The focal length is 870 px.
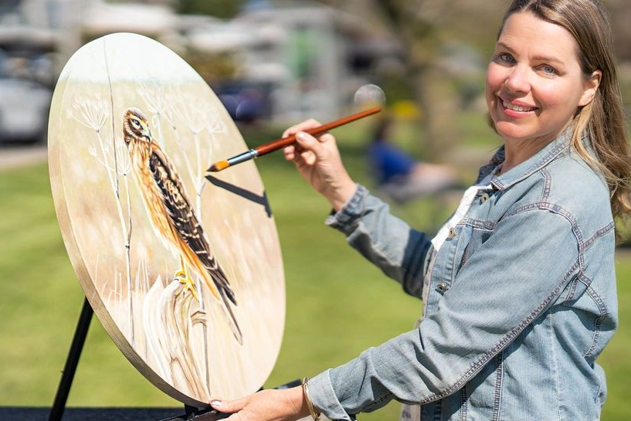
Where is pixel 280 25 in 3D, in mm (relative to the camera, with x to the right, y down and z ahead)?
(-1385, -7407, 35073)

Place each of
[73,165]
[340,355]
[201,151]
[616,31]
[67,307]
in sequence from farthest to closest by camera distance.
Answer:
[616,31] → [67,307] → [340,355] → [201,151] → [73,165]

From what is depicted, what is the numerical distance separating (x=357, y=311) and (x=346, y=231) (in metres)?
4.20

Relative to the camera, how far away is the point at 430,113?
44.7 feet

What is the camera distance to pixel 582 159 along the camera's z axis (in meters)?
1.86

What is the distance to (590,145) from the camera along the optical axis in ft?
6.31

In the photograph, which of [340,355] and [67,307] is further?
[67,307]

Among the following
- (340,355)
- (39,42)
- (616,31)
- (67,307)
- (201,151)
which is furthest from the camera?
(39,42)

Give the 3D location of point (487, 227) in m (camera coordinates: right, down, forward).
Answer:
(0.37, 0.04, 1.85)

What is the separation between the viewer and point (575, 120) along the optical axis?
1.92 metres

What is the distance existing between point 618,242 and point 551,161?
13.5 inches

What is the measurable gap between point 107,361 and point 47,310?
4.09ft

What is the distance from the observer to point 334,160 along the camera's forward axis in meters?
2.40

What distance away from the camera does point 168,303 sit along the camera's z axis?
6.49ft

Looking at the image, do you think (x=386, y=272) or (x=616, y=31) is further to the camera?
(x=616, y=31)

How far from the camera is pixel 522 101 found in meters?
1.85

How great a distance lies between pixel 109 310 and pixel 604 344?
1.04m

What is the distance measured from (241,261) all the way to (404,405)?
0.58m

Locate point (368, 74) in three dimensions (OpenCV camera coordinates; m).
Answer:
(2.81, -7.25, 46.63)

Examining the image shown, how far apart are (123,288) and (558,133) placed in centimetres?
100

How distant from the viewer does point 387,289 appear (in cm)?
727

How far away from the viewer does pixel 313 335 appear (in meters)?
5.89

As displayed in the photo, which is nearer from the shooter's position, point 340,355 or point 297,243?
point 340,355
